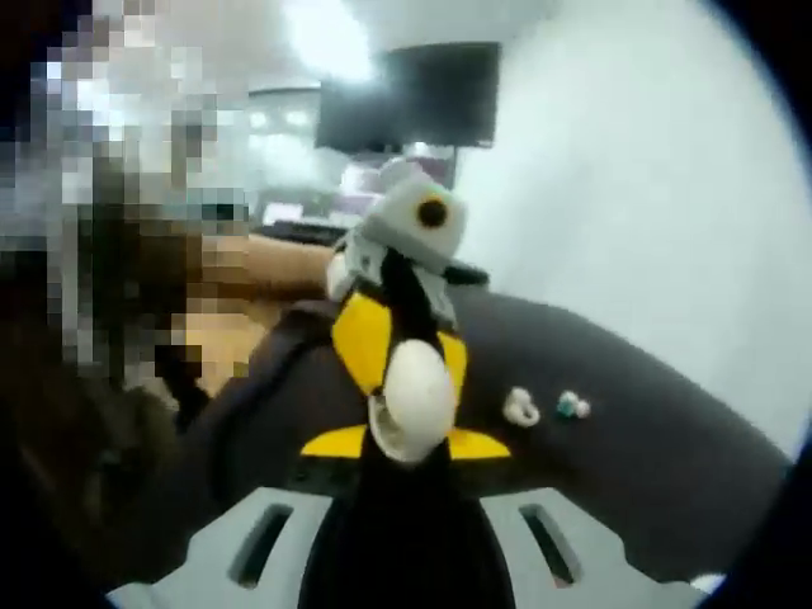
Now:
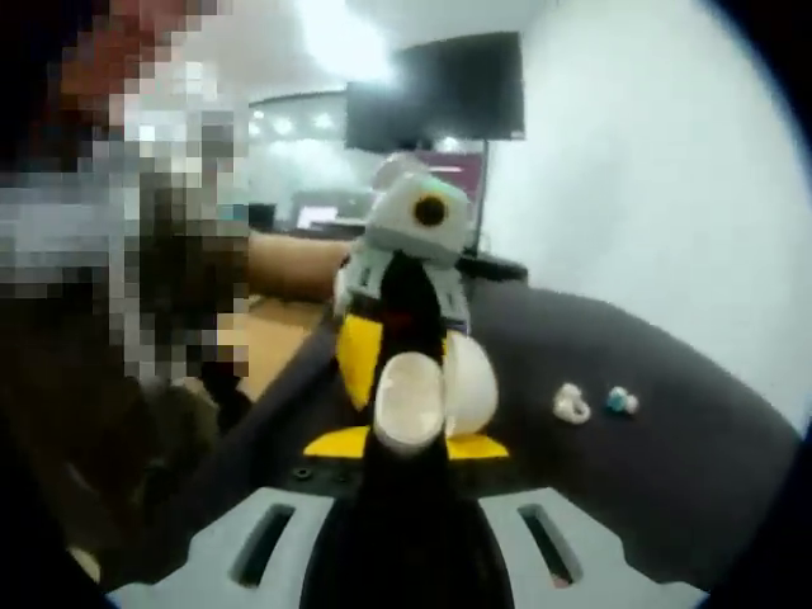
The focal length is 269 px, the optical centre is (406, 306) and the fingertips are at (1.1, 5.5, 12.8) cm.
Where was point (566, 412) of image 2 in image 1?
[515, 416]
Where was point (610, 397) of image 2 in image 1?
[560, 402]
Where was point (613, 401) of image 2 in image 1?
[563, 406]
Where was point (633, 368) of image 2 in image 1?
[587, 374]
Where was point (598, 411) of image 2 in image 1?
[548, 415]
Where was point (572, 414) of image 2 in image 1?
[521, 417]
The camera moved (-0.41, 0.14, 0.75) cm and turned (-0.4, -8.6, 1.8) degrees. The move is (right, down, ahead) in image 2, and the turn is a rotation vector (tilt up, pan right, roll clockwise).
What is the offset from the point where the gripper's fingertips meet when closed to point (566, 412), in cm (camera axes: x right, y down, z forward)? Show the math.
In image 1: (515, 416)
Lens distortion: too large to triangulate
Depth ~ 14.1 cm
Right of the camera ~ 10.3 cm
Down from the camera ~ 6.9 cm
Offset = (right, down, depth) - fingertips = (10.3, 6.9, 14.1) - (1.1, 5.5, 12.8) = (9.2, 1.4, 1.3) cm
Would the fingertips close on that exact spot? no
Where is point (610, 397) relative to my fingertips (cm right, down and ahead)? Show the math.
In image 1: (560, 402)
Lens distortion: too large to triangulate
Depth ~ 15.3 cm
Right of the camera ~ 15.7 cm
Down from the camera ~ 7.0 cm
Offset = (right, down, depth) - fingertips = (15.7, 7.0, 15.3) - (1.1, 5.5, 12.8) = (14.6, 1.5, 2.5) cm
Would the fingertips close on that exact spot? no
